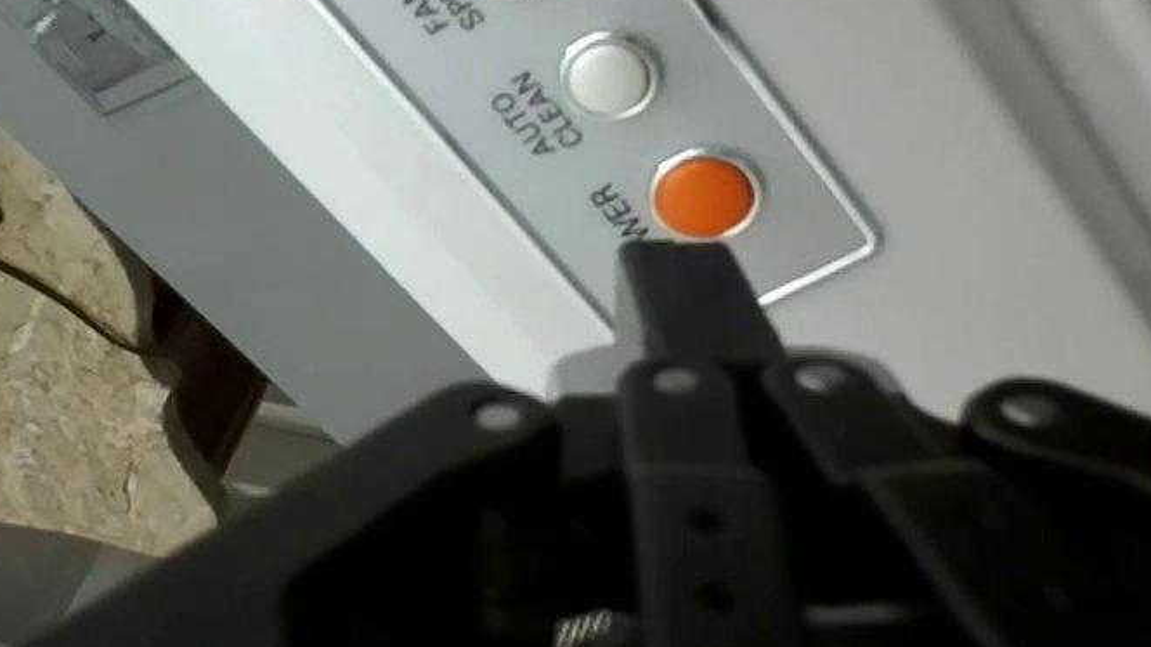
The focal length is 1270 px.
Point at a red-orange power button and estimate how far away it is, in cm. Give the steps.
Pixel: (702, 186)
Endpoints: (652, 195), (758, 195)
Apparent size = 758 − 652 = 106 px
True size ≈ 1.6 cm
Depth = focal length × true size ÷ apparent size = 1270 × 1.6 ÷ 106 = 19.2 cm
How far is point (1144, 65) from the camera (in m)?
0.19
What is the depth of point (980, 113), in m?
0.19
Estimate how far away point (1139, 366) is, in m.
0.21
